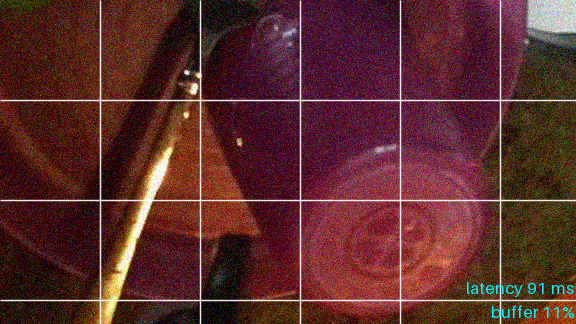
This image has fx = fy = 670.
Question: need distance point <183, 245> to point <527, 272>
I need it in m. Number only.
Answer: 0.162

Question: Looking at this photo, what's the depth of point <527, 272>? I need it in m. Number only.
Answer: 0.311

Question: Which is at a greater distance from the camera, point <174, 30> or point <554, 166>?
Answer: point <554, 166>

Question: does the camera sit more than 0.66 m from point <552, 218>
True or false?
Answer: false

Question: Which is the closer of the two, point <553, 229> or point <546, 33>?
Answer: point <546, 33>

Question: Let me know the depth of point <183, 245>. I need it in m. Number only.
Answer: 0.262

